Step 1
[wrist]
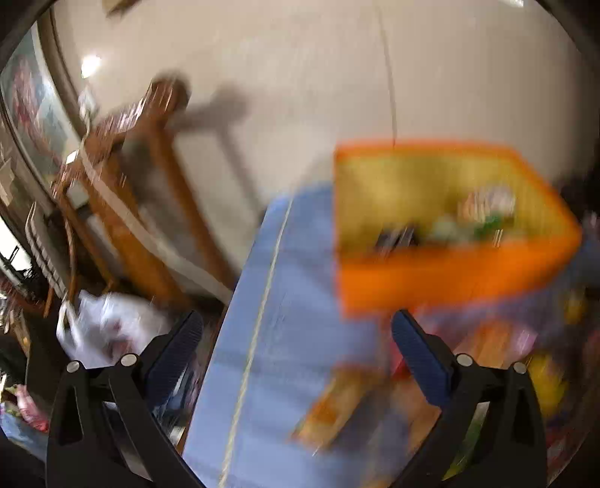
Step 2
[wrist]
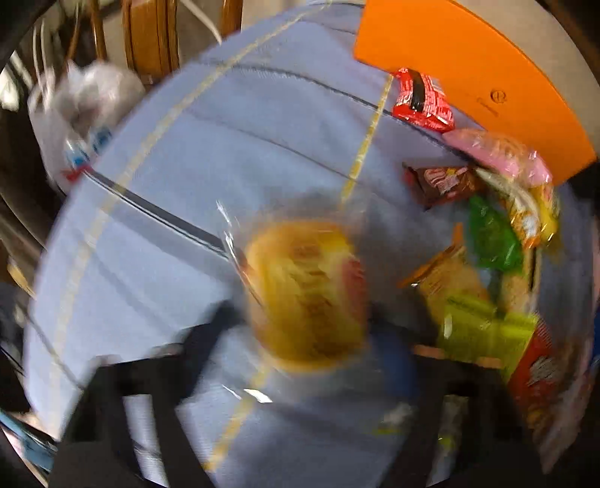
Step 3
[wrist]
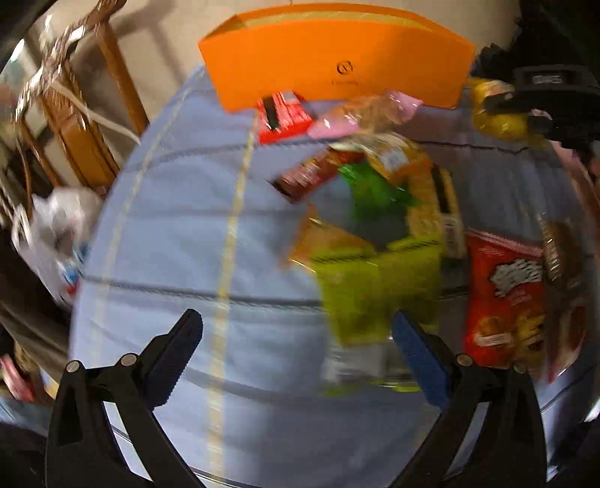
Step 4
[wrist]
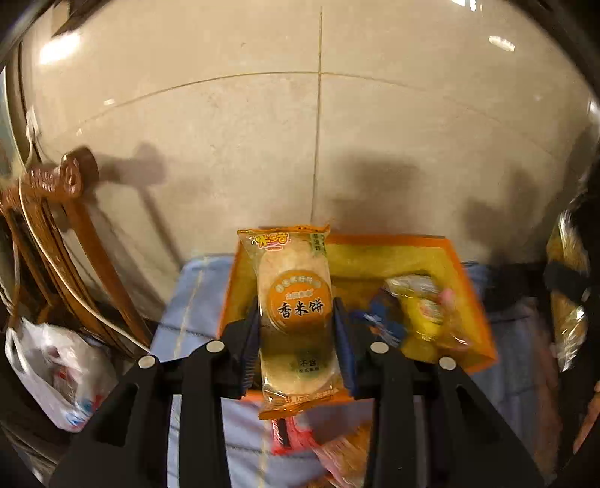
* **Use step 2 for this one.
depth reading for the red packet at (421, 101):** 14.4 centimeters
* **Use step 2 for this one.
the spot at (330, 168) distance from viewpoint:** 13.7 centimeters
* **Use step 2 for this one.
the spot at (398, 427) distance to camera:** 9.6 centimeters
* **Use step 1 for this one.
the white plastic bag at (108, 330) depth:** 42.2 centimeters
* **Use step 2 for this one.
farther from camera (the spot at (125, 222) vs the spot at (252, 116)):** the spot at (252, 116)
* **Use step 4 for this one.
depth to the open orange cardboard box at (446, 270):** 30.7 centimeters
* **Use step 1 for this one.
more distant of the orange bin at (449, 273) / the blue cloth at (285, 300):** the blue cloth
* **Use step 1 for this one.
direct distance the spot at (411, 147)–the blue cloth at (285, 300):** 28.6 centimeters
